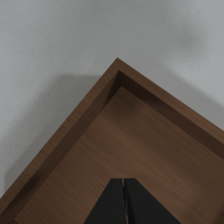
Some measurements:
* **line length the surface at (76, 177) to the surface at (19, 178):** 1.9 in
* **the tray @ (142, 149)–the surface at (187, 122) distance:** 1.9 in
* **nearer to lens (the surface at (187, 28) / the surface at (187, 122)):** the surface at (187, 122)
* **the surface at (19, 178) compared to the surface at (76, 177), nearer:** the surface at (19, 178)
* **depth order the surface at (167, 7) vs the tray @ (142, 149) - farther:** the surface at (167, 7)
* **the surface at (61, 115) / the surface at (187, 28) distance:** 5.8 in
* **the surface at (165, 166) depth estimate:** 7.6 in
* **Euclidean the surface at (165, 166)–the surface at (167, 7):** 6.1 in
